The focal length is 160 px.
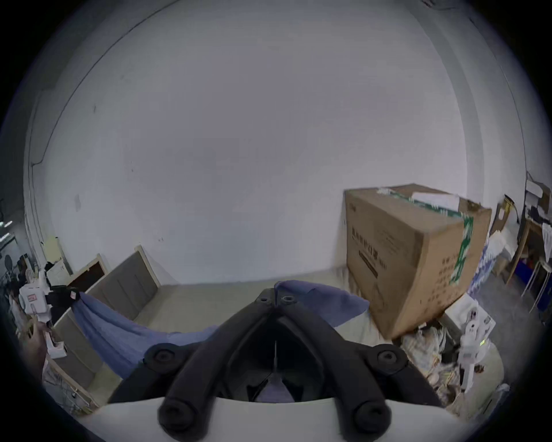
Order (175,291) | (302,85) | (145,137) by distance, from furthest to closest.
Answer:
(175,291) → (145,137) → (302,85)

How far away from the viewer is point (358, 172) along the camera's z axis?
2.644 feet

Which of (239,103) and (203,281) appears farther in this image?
(203,281)

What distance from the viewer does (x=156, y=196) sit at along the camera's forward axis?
0.882m

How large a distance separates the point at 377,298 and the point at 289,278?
55.4cm

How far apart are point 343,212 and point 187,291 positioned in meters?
1.182

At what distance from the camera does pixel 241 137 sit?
76.7cm

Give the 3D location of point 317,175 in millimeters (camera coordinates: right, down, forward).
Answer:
(220, -239, 823)

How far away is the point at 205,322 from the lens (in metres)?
0.722

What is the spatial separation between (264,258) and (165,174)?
820 millimetres

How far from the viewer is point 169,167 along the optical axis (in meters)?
0.819

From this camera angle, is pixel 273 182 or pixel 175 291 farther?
pixel 175 291

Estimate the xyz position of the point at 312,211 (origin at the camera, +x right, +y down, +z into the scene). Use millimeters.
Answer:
(199, -52, 888)

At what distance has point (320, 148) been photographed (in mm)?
775

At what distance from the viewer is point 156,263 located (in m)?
1.056

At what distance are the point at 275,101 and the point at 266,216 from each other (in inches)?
24.74

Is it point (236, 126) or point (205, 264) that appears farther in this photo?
point (205, 264)

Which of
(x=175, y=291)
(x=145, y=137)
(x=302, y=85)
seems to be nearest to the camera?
(x=302, y=85)

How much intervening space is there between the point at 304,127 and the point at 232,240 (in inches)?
29.70

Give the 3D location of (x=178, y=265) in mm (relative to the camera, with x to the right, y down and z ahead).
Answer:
(-726, 327, 1046)

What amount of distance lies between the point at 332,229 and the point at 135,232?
1.448 meters

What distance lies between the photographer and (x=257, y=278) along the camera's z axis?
1.043 meters

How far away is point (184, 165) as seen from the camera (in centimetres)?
81.6
